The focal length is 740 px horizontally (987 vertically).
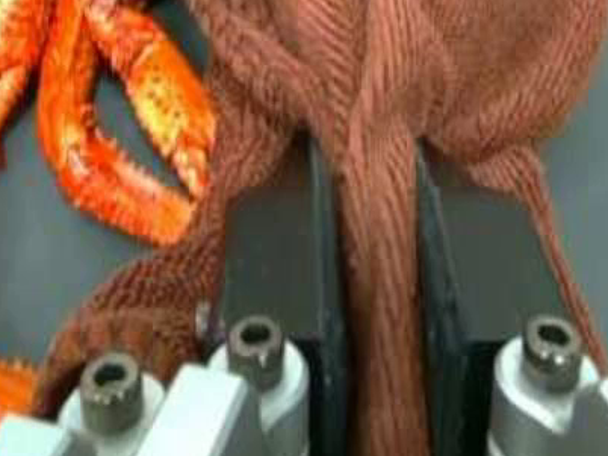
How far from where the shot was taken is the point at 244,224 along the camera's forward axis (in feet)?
0.340

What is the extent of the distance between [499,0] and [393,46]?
0.080 ft

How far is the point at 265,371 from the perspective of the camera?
3.29 inches

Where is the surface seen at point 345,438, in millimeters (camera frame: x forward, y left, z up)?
(100, -6, -21)

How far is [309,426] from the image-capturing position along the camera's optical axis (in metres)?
0.087

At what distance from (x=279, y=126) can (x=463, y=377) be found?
0.165ft

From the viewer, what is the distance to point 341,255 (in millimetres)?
112

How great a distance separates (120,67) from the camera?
0.489 feet

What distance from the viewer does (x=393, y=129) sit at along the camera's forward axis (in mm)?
116

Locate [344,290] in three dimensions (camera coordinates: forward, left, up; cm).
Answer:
(11.0, -0.6, -0.7)

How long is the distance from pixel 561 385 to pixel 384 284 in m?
0.030

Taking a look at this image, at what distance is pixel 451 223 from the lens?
0.334 feet

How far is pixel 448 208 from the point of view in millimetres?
104

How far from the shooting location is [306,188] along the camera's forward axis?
0.109 meters

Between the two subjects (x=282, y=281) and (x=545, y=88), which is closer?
(x=282, y=281)

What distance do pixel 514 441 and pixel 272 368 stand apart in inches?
1.09

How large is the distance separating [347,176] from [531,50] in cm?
4.5

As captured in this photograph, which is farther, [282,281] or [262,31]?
[262,31]

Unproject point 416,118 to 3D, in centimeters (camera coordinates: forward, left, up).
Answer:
(12.0, -1.8, 1.4)
